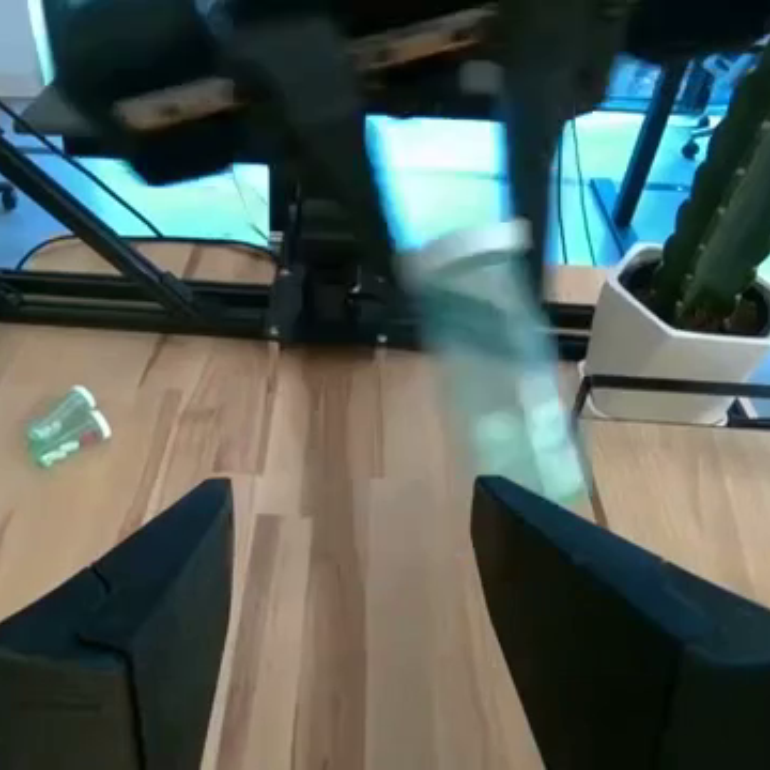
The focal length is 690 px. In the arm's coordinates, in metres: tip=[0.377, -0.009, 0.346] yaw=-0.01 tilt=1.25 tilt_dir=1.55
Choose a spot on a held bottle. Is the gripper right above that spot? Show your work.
Held bottle: pixel (499, 366)
Spot straight below the gripper: below the picture
Gap right in the picture ~ 0.036 m
Gap up in the picture ~ 0.052 m
Picture right, in the arm's axes = (cos(yaw), sin(yaw)) = (cos(-0.01), sin(-0.01)) = (1.000, -0.010)
Picture up, in the arm's axes = (-sin(yaw), cos(yaw)) = (0.010, 1.000)
Move = gap right * picture right + gap up * picture up = 0.036 * (1.000, -0.010) + 0.052 * (0.010, 1.000) = (0.037, 0.052) m
New position = tip + move = (0.377, -0.009) + (0.037, 0.052) = (0.414, 0.043) m
Distance to move = sqrt(0.037**2 + 0.052**2) = 0.064 m
Lined up (within 0.02 m)? 0.064 >= 0.02, so no
